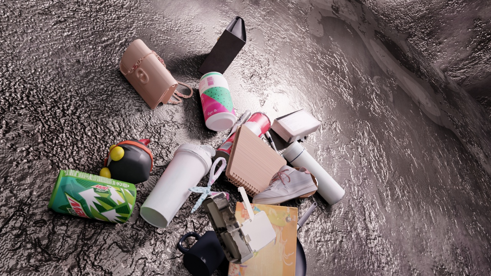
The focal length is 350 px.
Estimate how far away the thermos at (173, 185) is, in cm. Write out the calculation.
Opposite edges: (203, 145), (152, 225)
Actual size across the view ~ 22.1 cm
Size in the image = sqrt((203 - 152)**2 + (225 - 145)**2) = 95 px
Distance = focal length * actual size / size in the image = 350 * 22.1 / 95 = 81.4 cm
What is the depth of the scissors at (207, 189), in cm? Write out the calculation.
Opposite edges: (224, 157), (190, 212)
Actual size across the view ~ 15.5 cm
Size in the image = sqrt((224 - 190)**2 + (212 - 157)**2) = 65 px
Distance = focal length * actual size / size in the image = 350 * 15.5 / 65 = 83.5 cm
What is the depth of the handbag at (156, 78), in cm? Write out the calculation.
Opposite edges: (127, 48), (182, 102)
Actual size across the view ~ 21.1 cm
Size in the image = sqrt((182 - 127)**2 + (102 - 48)**2) = 77 px
Distance = focal length * actual size / size in the image = 350 * 21.1 / 77 = 95.9 cm
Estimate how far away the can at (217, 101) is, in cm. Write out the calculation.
Opposite edges: (208, 72), (223, 131)
Actual size across the view ~ 17.7 cm
Size in the image = sqrt((223 - 208)**2 + (131 - 72)**2) = 61 px
Distance = focal length * actual size / size in the image = 350 * 17.7 / 61 = 101.6 cm
